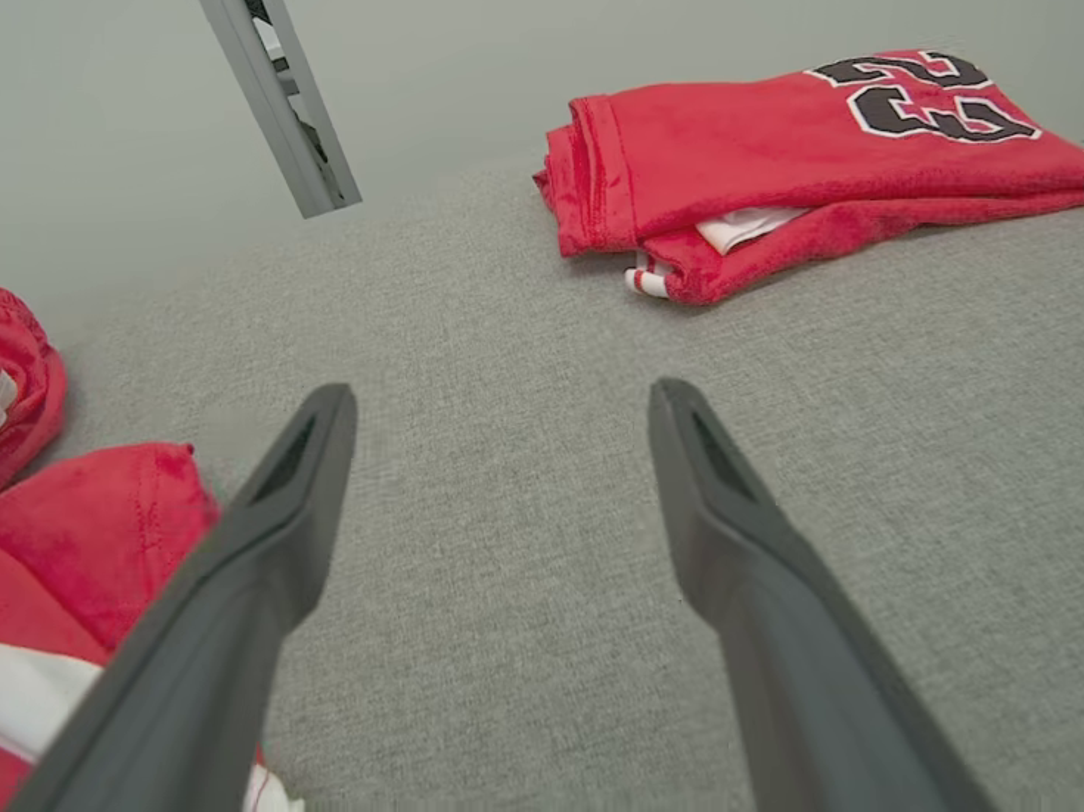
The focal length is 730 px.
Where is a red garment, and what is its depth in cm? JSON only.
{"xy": [888, 143], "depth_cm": 30.2}
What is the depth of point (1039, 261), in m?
0.26
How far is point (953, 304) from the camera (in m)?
0.25
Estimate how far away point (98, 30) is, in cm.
65.6
